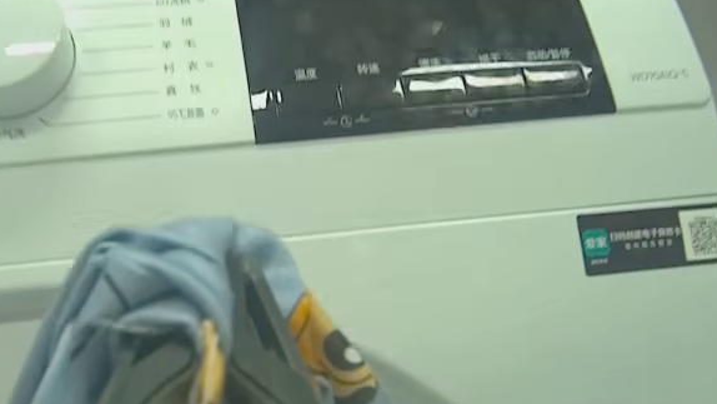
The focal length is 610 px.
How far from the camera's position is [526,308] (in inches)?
9.77

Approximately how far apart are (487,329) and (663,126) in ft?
0.37

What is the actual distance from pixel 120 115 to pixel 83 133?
16mm

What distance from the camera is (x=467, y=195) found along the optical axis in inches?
9.89

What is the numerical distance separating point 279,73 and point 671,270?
171 mm

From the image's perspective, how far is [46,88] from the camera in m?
0.22

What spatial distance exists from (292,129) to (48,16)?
10.3cm

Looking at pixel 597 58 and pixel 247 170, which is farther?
pixel 597 58

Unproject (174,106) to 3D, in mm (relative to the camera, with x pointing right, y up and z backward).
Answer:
(-72, 37, -232)

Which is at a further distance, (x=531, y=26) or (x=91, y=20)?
(x=531, y=26)

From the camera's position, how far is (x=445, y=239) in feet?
0.81

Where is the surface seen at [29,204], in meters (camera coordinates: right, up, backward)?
(-0.124, -0.001, -0.212)

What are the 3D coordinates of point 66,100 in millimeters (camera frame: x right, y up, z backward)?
(-114, 40, -223)

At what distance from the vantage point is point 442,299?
0.24 meters

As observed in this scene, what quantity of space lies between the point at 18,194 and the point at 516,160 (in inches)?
7.67

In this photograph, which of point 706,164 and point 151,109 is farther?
point 706,164

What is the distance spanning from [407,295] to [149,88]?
0.13m

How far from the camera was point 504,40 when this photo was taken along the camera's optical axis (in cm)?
27.1

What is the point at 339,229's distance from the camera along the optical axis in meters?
0.24

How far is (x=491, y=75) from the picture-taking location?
265 millimetres

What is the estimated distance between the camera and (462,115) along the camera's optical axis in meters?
0.26
